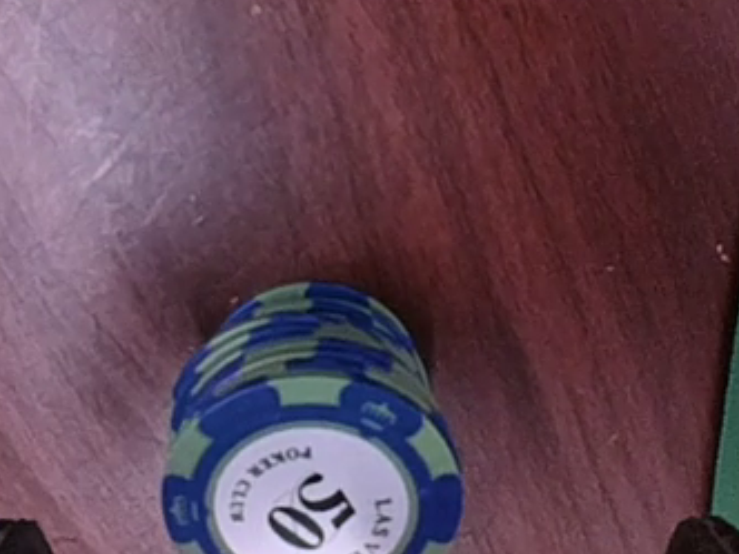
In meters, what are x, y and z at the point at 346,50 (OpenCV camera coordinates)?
(-0.004, -0.038, 0.122)

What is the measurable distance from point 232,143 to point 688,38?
3.33 inches

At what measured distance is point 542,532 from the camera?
152 millimetres

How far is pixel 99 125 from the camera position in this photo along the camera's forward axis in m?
0.123

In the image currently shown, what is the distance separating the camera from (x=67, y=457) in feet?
0.460

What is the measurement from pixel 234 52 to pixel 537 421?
0.089m

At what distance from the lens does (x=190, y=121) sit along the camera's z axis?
0.124 meters

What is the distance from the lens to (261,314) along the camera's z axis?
124 mm

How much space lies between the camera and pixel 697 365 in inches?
5.68

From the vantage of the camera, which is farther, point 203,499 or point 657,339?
point 657,339

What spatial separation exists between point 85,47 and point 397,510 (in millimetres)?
90

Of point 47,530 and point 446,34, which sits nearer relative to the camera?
point 446,34

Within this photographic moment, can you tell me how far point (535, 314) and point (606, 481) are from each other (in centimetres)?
4.3

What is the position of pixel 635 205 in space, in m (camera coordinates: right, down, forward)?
(0.049, -0.012, 0.133)

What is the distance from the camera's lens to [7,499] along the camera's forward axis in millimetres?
142

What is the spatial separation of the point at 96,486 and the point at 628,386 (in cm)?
10.7

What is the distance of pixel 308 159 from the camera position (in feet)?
0.417

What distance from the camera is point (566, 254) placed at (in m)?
0.135

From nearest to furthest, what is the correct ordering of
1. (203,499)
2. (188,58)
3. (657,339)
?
(203,499) < (188,58) < (657,339)

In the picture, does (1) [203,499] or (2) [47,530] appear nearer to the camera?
(1) [203,499]

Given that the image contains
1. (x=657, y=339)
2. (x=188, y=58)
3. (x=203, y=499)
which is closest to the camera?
(x=203, y=499)

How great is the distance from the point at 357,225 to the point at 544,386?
0.157 feet

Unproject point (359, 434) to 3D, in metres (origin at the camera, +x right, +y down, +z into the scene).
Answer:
(-0.001, 0.020, 0.093)
